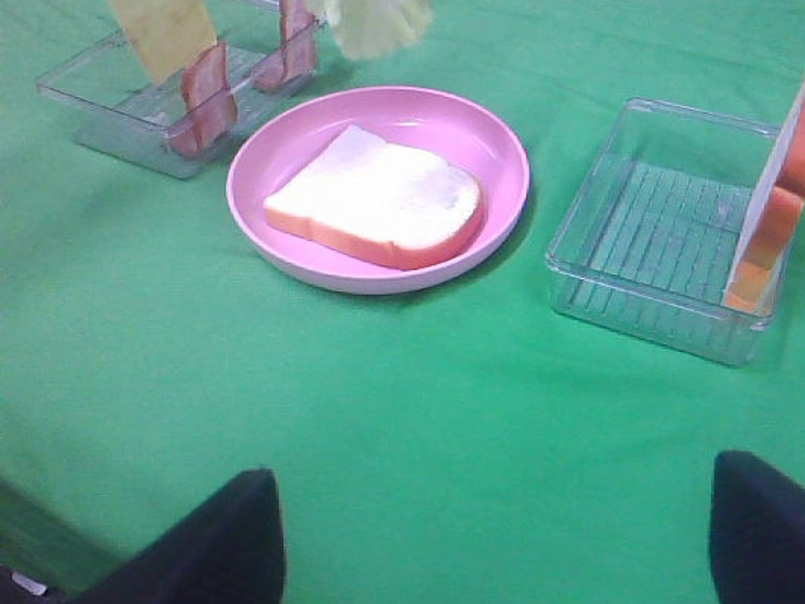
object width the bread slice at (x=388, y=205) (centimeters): 13.1
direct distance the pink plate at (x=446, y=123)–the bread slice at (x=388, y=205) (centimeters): 12.0
